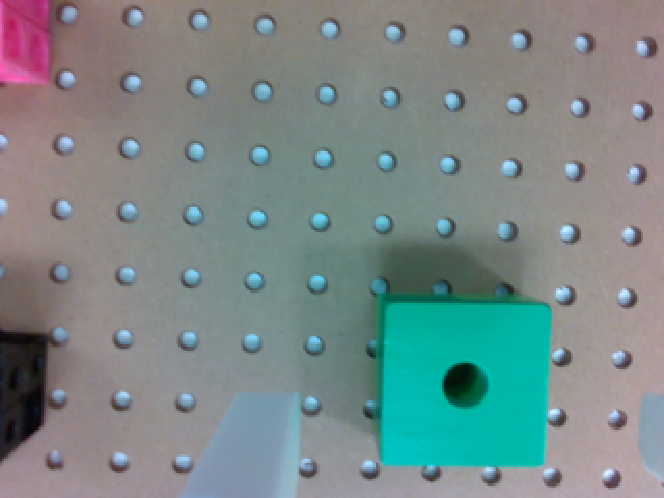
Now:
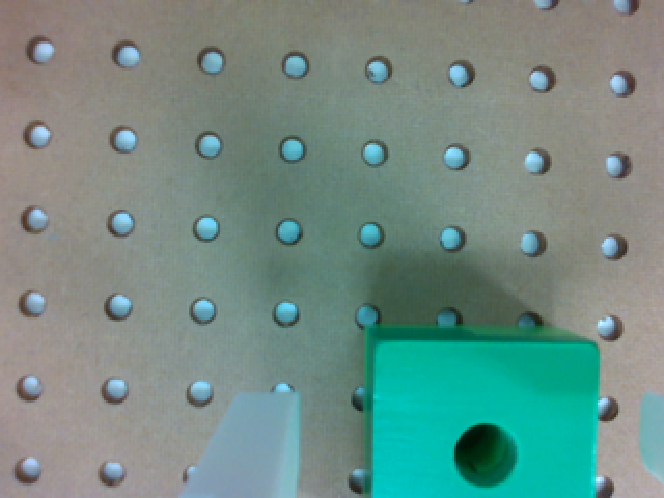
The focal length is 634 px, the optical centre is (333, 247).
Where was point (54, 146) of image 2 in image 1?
[143, 156]
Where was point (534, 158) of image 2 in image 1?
[509, 165]
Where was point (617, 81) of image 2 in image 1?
[576, 105]
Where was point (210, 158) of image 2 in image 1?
[261, 166]
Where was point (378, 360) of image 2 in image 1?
[388, 316]
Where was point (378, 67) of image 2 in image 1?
[390, 95]
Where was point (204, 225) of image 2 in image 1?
[255, 216]
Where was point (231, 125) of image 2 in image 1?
[276, 140]
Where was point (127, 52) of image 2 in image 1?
[197, 84]
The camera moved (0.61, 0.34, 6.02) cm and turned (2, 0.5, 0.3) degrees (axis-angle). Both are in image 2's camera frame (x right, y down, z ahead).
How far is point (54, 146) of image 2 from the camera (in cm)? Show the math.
In image 1: (143, 156)
Lens distortion: small
Corrected for the turn = (143, 156) rotated by (-2, -0.5, -0.3) degrees = (137, 179)
Parallax in x = 137 - 54 = 83 px
Pixels from centre = 137 - 333 = -196 px
Depth = (focal length · move right - pixels from centre · move ahead) / parallax = (634 · 0.61 - (-196) · 6.02) / 83 = (386.74 - (-1179.92)) / 83 = 1566.66 / 83 = 18.9 cm
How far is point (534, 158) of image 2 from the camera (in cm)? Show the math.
In image 1: (509, 165)
Lens distortion: small
Corrected for the turn = (509, 165) rotated by (-2, -0.5, -0.3) degrees = (502, 187)
Parallax in x = 502 - 534 = -32 px
Pixels from centre = 502 - 333 = 169 px
Depth = (focal length · move right - pixels from centre · move ahead) / parallax = (634 · 0.61 - 169 · 6.02) / (-32) = (386.74 - 1017.38) / (-32) = -630.64 / (-32) = 19.7 cm
